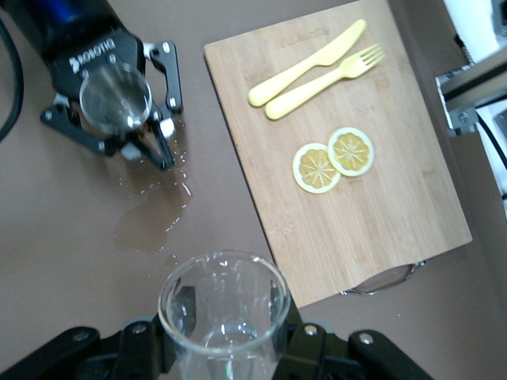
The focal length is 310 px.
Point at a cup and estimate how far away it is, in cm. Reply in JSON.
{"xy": [224, 301], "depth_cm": 15.9}
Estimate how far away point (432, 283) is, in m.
0.381
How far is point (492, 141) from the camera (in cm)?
39.4
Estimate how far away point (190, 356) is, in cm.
11.2
